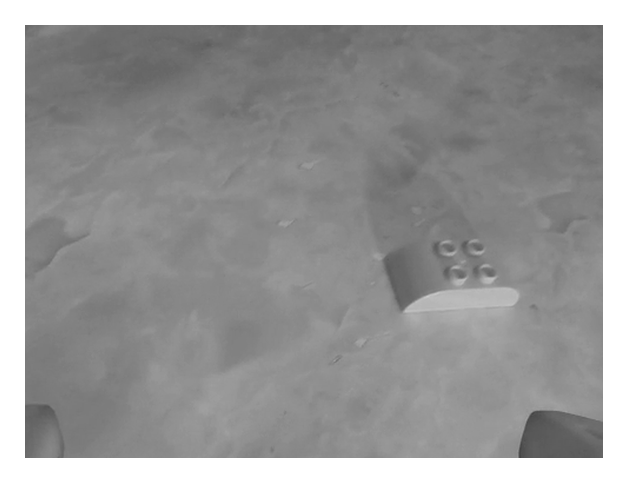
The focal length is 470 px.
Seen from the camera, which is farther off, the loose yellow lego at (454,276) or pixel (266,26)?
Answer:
Pixel (266,26) is more distant.
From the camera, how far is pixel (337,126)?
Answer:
The depth is 0.327 meters.
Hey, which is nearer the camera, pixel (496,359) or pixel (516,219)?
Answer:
Pixel (496,359) is closer.
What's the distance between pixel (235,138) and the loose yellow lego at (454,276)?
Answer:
roughly 0.163 meters
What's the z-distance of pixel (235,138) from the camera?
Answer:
The depth is 0.302 meters.
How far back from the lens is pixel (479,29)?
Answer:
Roughly 0.459 meters.
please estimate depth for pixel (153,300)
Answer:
0.217 meters, roughly.
